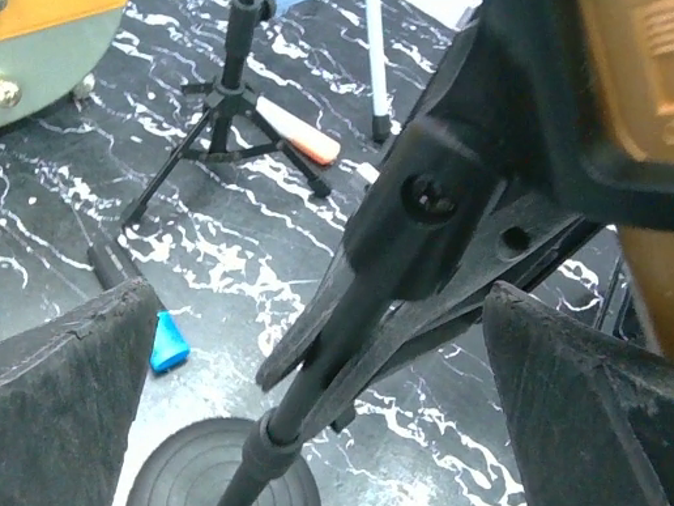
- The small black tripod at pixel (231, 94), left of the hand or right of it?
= left
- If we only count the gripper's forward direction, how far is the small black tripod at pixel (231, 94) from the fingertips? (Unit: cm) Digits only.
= 25.8
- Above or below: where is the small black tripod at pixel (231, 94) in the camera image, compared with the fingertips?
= above
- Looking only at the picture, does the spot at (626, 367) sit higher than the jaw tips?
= no
